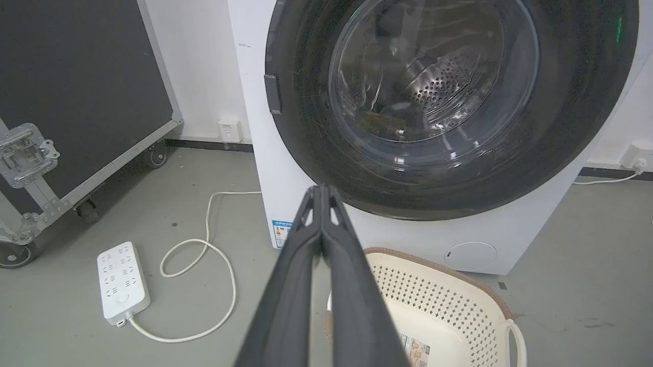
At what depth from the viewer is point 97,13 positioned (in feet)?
2.323

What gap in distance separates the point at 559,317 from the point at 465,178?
1.542ft

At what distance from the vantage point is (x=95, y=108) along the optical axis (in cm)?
75.1

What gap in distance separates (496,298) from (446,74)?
16.02 inches

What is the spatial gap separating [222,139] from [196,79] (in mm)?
287

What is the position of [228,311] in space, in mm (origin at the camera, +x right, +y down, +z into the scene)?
(-227, 318, 586)

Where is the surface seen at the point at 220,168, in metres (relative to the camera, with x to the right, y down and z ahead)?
(-0.463, -0.039, 1.108)

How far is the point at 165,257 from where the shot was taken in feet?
2.357

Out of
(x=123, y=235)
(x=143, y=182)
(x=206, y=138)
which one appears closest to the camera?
(x=123, y=235)

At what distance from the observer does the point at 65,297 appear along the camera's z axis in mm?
618

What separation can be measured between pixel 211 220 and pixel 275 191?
0.399 meters

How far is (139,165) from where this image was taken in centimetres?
115.2

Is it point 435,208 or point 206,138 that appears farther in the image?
point 206,138

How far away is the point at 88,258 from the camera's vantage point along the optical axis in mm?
722

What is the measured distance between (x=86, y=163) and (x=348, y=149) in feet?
2.697

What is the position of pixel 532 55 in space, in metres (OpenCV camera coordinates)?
(0.297, -0.174, 0.339)

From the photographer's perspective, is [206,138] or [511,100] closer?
[511,100]

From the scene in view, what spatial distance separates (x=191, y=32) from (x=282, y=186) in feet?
2.642

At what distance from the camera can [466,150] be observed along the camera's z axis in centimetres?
43.6

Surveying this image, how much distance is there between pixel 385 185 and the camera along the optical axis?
0.465 metres

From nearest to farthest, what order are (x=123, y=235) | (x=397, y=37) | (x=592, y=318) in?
(x=397, y=37)
(x=592, y=318)
(x=123, y=235)

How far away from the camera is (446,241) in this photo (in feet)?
1.880

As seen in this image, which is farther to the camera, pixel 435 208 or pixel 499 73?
pixel 435 208
